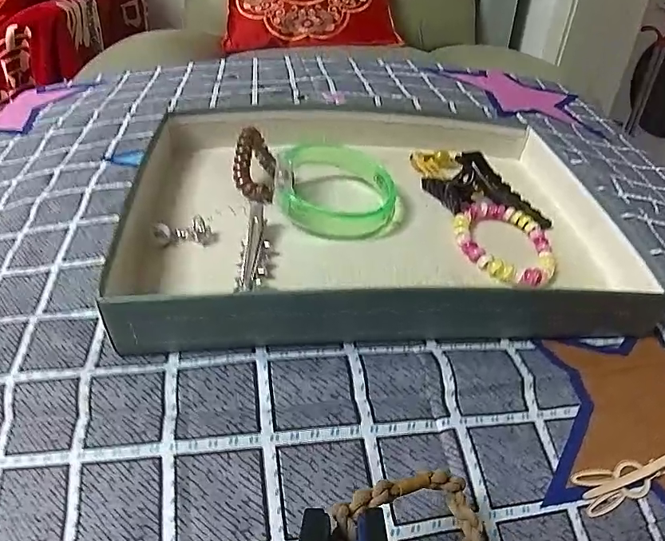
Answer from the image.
(1) From the camera's point of view, is the surface at (623, 440) or the checked counter at (21, 458) farther away? Answer in a sentence. It may not be in the frame, in which case answer "null".
Solution: In this photo, of the checked counter at (21, 458) and the surface at (623, 440), the more distant one is the surface at (623, 440).
(2) Locate the shallow tray with one point. It may not be in the frame, in which case answer "null".
Solution: (388, 322)
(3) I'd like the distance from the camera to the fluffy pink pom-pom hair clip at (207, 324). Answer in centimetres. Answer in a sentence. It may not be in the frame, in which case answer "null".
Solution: null
